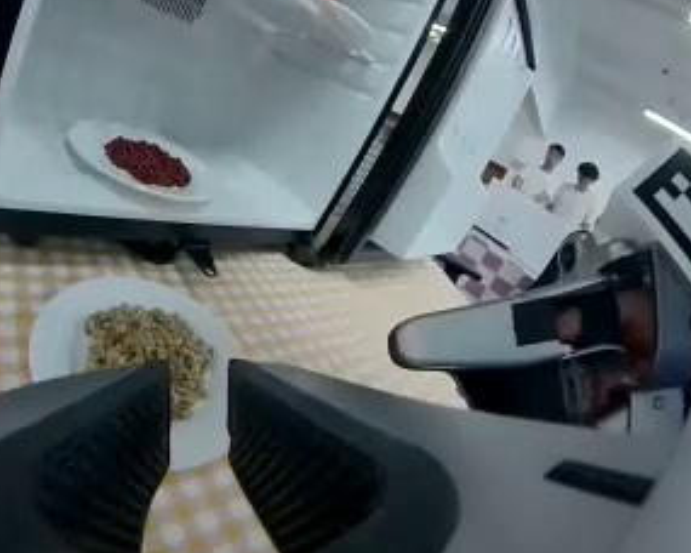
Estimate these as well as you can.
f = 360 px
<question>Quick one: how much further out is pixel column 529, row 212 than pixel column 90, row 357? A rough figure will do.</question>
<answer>Pixel column 529, row 212 is farther from the camera than pixel column 90, row 357 by 162 cm.</answer>
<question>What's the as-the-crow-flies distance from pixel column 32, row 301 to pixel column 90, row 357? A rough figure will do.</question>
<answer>As the crow flies, pixel column 32, row 301 to pixel column 90, row 357 is 6 cm.</answer>
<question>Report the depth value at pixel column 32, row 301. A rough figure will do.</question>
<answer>The image puts pixel column 32, row 301 at a depth of 19 cm.</answer>
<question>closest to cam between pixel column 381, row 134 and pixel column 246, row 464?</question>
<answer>Checking pixel column 381, row 134 against pixel column 246, row 464, the one with less depth is pixel column 246, row 464.</answer>
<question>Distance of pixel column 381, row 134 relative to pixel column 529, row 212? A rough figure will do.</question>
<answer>The direct distance between pixel column 529, row 212 and pixel column 381, row 134 works out to 161 cm.</answer>
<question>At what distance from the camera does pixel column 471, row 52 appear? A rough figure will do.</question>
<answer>Along the camera's viewing axis, pixel column 471, row 52 is 39 cm out.</answer>
